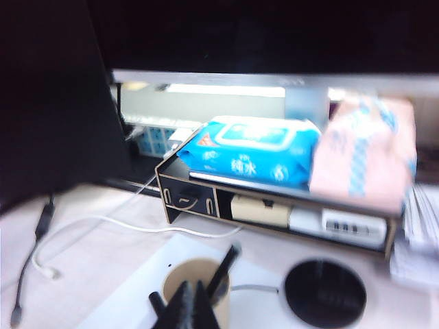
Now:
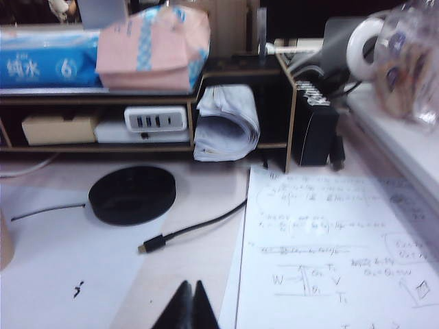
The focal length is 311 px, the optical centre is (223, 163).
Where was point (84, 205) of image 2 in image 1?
[277, 292]
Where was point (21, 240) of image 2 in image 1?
[232, 318]
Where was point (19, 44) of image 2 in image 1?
[239, 141]
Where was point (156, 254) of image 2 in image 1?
out of view
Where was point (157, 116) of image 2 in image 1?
[355, 224]
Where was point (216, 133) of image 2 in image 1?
[418, 257]
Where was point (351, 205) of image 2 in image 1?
out of view
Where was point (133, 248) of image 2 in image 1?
out of view
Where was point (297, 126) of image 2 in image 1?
out of view
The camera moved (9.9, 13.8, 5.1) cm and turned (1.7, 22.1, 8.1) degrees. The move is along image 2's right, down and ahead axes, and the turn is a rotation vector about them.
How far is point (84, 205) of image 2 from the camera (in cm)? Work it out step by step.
Match in image 1: (277, 292)
Lens distortion: small
With the camera's turn undone = (277, 292) rotated by (-1.7, -22.1, -8.1) degrees = (175, 302)
Disparity in y = 302 - 205 = 97 px
Pixels from centre = 302 - 163 = 139 px
Depth = (focal length × move down - pixels from centre × move ahead) / disparity = (311 × 13.8 - 139 × 5.1) / 97 = (4291.8 - 708.9) / 97 = 3582.9 / 97 = 36.9 cm
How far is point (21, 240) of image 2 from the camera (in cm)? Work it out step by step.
Match in image 1: (232, 318)
Lens distortion: small
With the camera's turn undone = (232, 318) rotated by (-1.7, -22.1, -8.1) degrees = (132, 344)
Disparity in x = 132 - 21 = 111 px
Pixels from centre = 132 - 223 = -91 px
Depth = (focal length × move right - pixels from centre × move ahead) / disparity = (311 × 9.9 - (-91) × 5.1) / 111 = (3078.9 - (-464.1)) / 111 = 3543 / 111 = 31.9 cm
